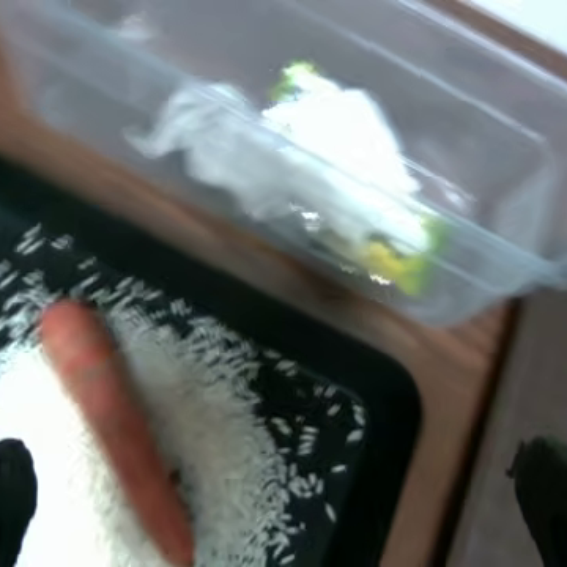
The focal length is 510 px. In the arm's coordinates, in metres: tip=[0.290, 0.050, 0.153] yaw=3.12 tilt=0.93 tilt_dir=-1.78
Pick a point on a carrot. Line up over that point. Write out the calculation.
Carrot: pixel (120, 433)
Spot straight below the gripper: (184, 501)
Error right in the picture ≈ -0.032 m
Error up in the picture ≈ 0.025 m
Picture right, in the arm's axes = (cos(yaw), sin(yaw)) = (cos(3.12), sin(3.12)) = (-1.000, 0.022)
Picture up, in the arm's axes = (-sin(yaw), cos(yaw)) = (-0.022, -1.000)
Move = error right × picture right + error up × picture up = -0.032 × (-1.000, 0.022) + 0.025 × (-0.022, -1.000) = (0.031, -0.026) m
Goal = tip + move = (0.290, 0.050) + (0.031, -0.026) = (0.321, 0.024) m
Length of the move = √(0.031² + (-0.026)²) = 0.040 m
Already lined up (within 0.02 m)? 0.040 ≥ 0.02, so no
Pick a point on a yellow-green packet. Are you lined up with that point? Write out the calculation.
Yellow-green packet: pixel (411, 259)
Spot straight below the gripper: (184, 501)
Error right in the picture ≈ 0.103 m
Error up in the picture ≈ 0.116 m
Picture right, in the arm's axes = (cos(yaw), sin(yaw)) = (cos(3.12), sin(3.12)) = (-1.000, 0.022)
Picture up, in the arm's axes = (-sin(yaw), cos(yaw)) = (-0.022, -1.000)
Move = error right × picture right + error up × picture up = 0.103 × (-1.000, 0.022) + 0.116 × (-0.022, -1.000) = (-0.106, -0.114) m
Goal = tip + move = (0.290, 0.050) + (-0.106, -0.114) = (0.184, -0.064) m
Length of the move = √((-0.106)² + (-0.114)²) = 0.156 m
Lined up (within 0.02 m)? 0.156 ≥ 0.02, so no
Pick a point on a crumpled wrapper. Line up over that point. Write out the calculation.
Crumpled wrapper: pixel (237, 142)
Spot straight below the gripper: (184, 501)
Error right in the picture ≈ 0.006 m
Error up in the picture ≈ 0.157 m
Picture right, in the arm's axes = (cos(yaw), sin(yaw)) = (cos(3.12), sin(3.12)) = (-1.000, 0.022)
Picture up, in the arm's axes = (-sin(yaw), cos(yaw)) = (-0.022, -1.000)
Move = error right × picture right + error up × picture up = 0.006 × (-1.000, 0.022) + 0.157 × (-0.022, -1.000) = (-0.009, -0.157) m
Goal = tip + move = (0.290, 0.050) + (-0.009, -0.157) = (0.281, -0.107) m
Length of the move = √((-0.009)² + (-0.157)²) = 0.157 m
Already lined up (within 0.02 m)? 0.157 ≥ 0.02, so no
